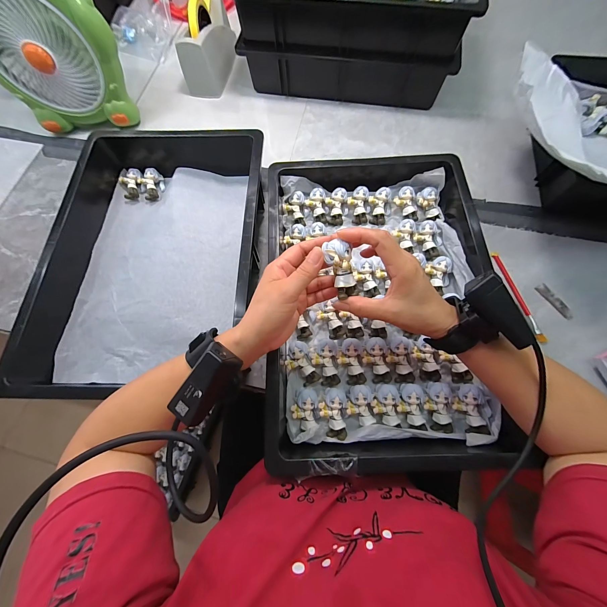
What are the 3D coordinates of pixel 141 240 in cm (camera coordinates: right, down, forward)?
(-29.8, -11.5, 48.0)

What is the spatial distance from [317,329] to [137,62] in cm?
85.3

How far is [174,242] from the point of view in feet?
1.488

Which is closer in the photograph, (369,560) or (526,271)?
(369,560)

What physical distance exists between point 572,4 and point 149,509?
1.302 metres

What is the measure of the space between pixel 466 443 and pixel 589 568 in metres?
0.134

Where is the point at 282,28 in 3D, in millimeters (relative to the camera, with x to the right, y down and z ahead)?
(-41, -525, 498)

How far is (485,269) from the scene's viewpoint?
0.358 metres

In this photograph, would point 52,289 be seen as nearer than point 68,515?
No

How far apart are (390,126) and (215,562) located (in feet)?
2.443

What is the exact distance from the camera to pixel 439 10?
1.451ft

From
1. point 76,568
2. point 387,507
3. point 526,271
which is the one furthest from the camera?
point 526,271

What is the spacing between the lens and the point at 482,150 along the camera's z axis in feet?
1.785

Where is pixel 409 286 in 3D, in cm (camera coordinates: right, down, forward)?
(10.4, -1.7, 25.7)

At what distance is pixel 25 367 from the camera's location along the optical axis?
368 mm

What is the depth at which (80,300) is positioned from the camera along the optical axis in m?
0.442

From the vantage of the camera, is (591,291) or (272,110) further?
(272,110)

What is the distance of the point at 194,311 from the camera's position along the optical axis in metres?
0.425

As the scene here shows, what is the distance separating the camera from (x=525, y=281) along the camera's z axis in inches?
17.57

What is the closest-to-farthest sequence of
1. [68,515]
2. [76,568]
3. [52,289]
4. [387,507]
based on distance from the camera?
1. [76,568]
2. [68,515]
3. [387,507]
4. [52,289]

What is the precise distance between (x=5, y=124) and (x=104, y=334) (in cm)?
67.6

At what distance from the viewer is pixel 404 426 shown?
352 millimetres

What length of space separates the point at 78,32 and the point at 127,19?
0.375 m
